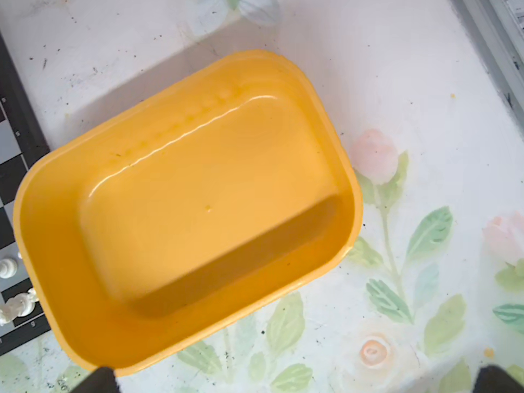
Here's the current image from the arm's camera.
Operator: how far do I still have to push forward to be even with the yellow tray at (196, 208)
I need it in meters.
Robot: approx. 0.221 metres
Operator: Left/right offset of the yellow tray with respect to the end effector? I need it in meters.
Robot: left by 0.087 metres
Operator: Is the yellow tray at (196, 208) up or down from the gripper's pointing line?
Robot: down
